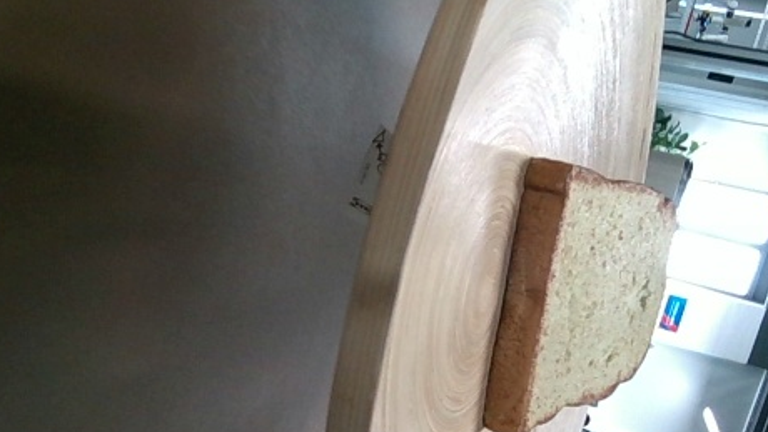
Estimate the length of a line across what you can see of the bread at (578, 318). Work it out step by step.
Physical size: about 9.3 cm
Endpoints: (561, 408), (605, 177)
Size in pixels = sqrt((605 - 561)^2 + (408 - 177)^2) = 235 px
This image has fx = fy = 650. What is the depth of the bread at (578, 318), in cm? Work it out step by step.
Depth = focal length * physical size / size in pixels = 650 * 9.3 / 235 = 25.7 cm
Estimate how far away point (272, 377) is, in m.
0.311
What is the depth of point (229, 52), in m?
0.217
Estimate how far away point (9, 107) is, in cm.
14.8
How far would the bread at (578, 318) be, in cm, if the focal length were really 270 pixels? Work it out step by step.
Depth = focal length * physical size / size in pixels = 270 * 9.3 / 235 = 10.7 cm
